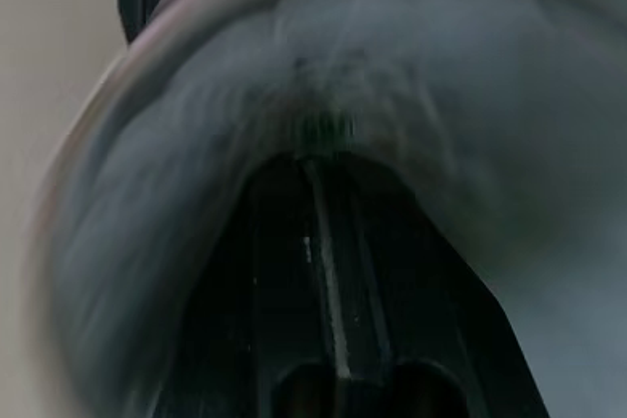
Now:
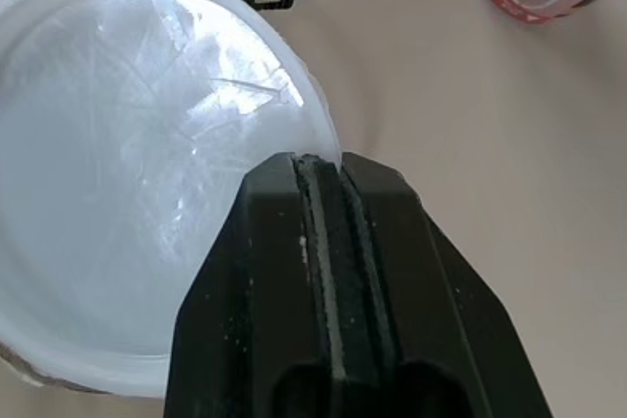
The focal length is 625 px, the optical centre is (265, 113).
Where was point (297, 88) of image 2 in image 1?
moved
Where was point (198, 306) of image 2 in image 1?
on the gripper
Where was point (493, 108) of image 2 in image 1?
out of view
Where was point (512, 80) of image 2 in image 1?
out of view
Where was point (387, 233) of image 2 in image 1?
on the gripper
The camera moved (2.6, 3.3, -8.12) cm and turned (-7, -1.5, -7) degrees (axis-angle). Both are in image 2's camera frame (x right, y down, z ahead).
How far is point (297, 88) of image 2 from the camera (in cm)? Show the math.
In image 1: it moved, so can't triangulate
Depth ≈ 10.7 cm
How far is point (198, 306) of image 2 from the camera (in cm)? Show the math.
In image 1: it moves with the camera, so can't triangulate
Depth ≈ 6.4 cm
